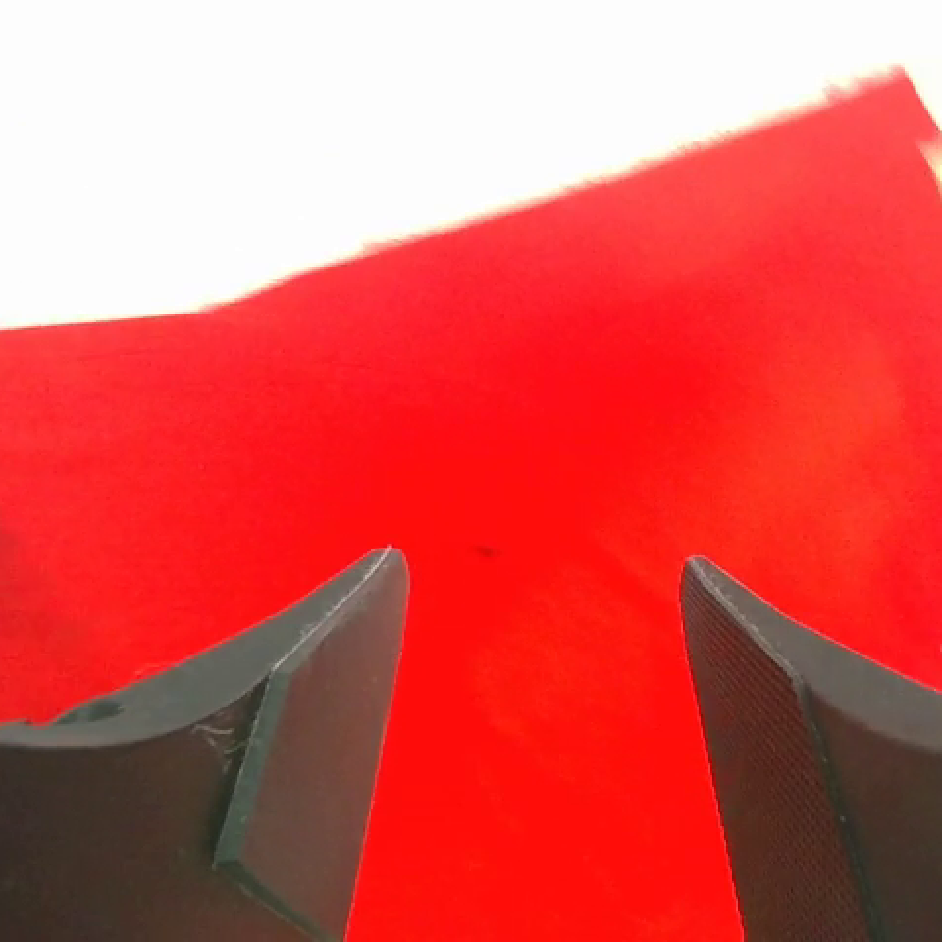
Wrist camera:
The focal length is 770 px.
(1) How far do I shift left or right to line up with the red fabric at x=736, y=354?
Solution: For the red fabric at x=736, y=354: 0.103 m to the right.
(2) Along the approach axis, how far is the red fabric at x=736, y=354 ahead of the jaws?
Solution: Close to 0.232 m.
